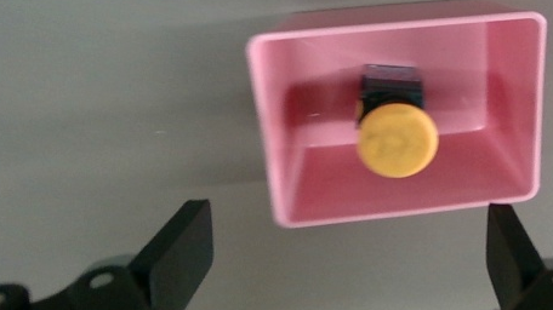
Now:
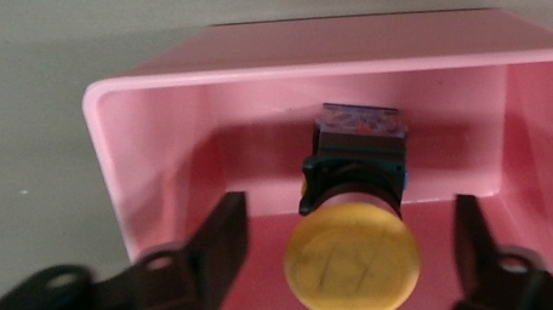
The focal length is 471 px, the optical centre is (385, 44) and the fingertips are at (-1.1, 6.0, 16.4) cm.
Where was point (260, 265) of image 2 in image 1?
[328, 173]
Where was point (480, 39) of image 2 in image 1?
[467, 12]
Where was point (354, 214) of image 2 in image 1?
[398, 109]
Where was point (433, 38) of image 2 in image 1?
[439, 13]
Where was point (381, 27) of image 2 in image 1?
[406, 9]
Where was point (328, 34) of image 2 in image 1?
[375, 13]
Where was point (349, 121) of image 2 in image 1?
[384, 73]
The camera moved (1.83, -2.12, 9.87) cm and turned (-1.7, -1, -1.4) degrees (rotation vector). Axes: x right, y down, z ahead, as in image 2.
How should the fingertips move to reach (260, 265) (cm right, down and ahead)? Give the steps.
Same point in image 1: (328, 173)
Lens distortion: small
Corrected for the turn = (328, 173) rotated by (1.7, 1, 1.4) degrees = (334, 157)
Shift in y = 157 - 265 = -108 px
Pixels from centre = 157 - 44 = 113 px
Depth = (focal length · move down - pixels from centre · move ahead) / shift = (471 · (-2.12) - 113 · 9.87) / (-108) = (-998.52 - 1115.31) / (-108) = -2113.83 / (-108) = 19.6 cm
Right of the camera = (x - centre x) · depth / focal length = (260 - 385) · 19.6 / 471 = -5.2 cm
Down from the camera = (y - centre y) · depth / focal length = (265 - 44) · 19.6 / 471 = 9.2 cm
Offset = (right, down, depth) - fingertips = (-5.2, 9.2, 19.6) - (-1.1, 6.0, 16.4) = (-4.1, 3.2, 3.2) cm
If I closed now, would that point be between the fingertips? no
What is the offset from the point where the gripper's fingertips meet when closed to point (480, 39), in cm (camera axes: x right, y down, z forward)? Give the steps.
Same point in image 1: (467, 12)
Lens distortion: small
Corrected for the turn = (467, 12) rotated by (1.7, 1, 1.4) degrees = (477, 0)
Shift in y = 0 - 39 = -39 px
Pixels from centre = 0 - 44 = -44 px
Depth = (focal length · move down - pixels from centre · move ahead) / shift = (471 · (-2.12) - (-44) · 9.87) / (-39) = (-998.52 - (-434.28)) / (-39) = -564.24 / (-39) = 14.5 cm
Right of the camera = (x - centre x) · depth / focal length = (480 - 385) · 14.5 / 471 = 2.9 cm
Down from the camera = (y - centre y) · depth / focal length = (39 - 44) · 14.5 / 471 = -0.2 cm
Offset = (right, down, depth) - fingertips = (2.9, -0.2, 14.5) - (-1.1, 6.0, 16.4) = (4.0, -6.2, -1.9) cm
If I closed now, would that point be between the fingertips? no
